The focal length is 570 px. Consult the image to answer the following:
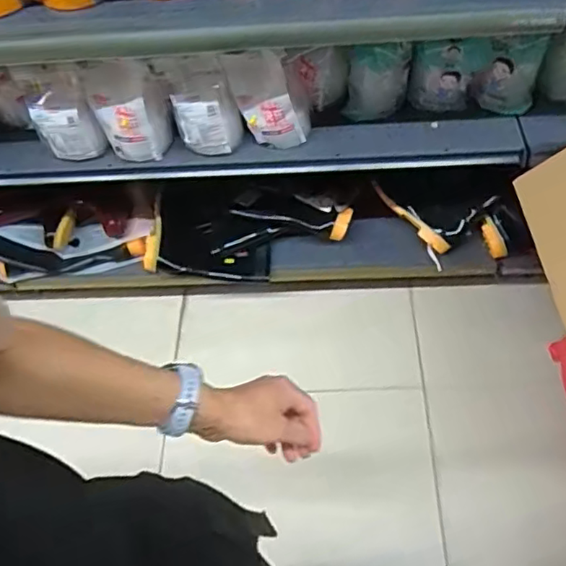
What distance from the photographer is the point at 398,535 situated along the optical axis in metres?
1.250

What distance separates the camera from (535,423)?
4.304ft

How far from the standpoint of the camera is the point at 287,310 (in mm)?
1524

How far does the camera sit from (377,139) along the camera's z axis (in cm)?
109.5

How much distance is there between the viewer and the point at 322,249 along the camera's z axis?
1.395m

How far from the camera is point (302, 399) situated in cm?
60.8

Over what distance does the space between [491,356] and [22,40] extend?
47.18 inches

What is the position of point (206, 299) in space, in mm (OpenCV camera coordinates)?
(-199, 29, 1563)

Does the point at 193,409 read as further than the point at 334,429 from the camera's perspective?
No

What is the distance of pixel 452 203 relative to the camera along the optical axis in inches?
51.42

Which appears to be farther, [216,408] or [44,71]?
[44,71]

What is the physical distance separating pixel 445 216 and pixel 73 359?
1.041 meters

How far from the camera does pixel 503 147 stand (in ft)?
3.454

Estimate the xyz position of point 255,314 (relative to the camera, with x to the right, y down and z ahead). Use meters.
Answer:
(-0.067, 0.065, 1.536)

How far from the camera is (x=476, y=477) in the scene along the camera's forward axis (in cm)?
128.1

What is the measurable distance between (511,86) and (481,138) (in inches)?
4.39

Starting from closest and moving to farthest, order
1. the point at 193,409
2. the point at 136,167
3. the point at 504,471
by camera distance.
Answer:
the point at 193,409 → the point at 136,167 → the point at 504,471

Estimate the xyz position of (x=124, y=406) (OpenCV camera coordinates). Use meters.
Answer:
(-0.126, 0.092, 0.494)

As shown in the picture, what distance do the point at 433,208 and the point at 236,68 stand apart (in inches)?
23.08

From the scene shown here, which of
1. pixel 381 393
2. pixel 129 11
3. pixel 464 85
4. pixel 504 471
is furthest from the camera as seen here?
pixel 381 393

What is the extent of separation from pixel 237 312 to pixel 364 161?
612mm

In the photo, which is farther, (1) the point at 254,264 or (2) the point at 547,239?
(1) the point at 254,264

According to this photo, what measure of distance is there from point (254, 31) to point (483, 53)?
434 mm
